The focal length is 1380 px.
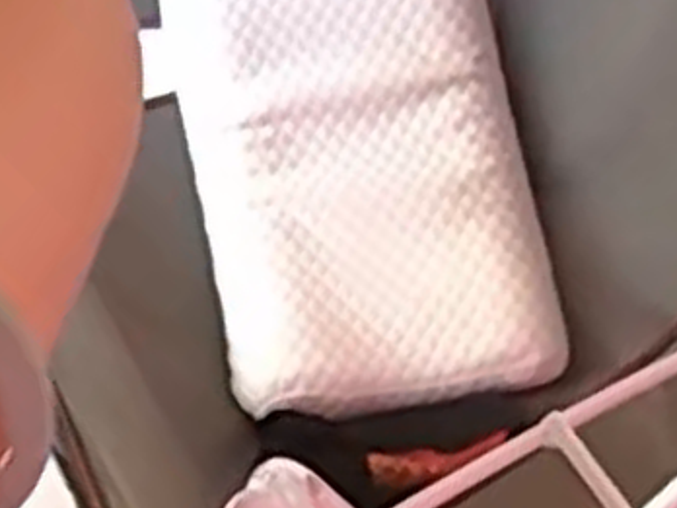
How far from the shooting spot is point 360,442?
1.16 m

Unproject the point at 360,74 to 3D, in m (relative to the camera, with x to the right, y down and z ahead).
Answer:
(0.020, -0.161, 1.245)

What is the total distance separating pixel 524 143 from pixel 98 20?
3.255 feet

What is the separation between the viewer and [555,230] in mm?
1284

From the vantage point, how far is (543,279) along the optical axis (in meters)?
1.23

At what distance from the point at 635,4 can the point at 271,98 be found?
12.59 inches

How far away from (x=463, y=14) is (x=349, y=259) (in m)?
0.25

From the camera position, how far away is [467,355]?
1.20m

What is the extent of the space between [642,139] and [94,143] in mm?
914

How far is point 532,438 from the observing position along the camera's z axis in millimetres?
404

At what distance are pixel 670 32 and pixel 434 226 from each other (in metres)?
0.26

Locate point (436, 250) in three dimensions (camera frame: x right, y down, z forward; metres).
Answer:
(0.085, -0.004, 1.228)

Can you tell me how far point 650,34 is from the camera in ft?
3.75

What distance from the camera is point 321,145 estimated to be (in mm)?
1250

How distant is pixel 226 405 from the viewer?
3.983 feet

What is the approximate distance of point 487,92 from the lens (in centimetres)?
126.2

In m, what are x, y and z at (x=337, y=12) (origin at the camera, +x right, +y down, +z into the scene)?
(-0.001, -0.217, 1.243)

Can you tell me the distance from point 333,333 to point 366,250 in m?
0.09
